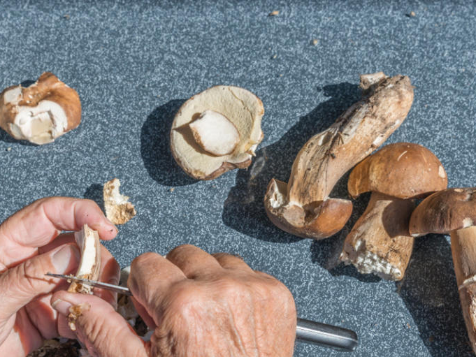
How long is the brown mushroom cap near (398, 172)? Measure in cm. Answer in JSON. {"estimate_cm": 6.1}
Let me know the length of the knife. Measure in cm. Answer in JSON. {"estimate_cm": 20.0}
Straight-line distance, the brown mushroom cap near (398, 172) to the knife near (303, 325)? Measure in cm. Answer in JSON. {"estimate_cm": 11.3}
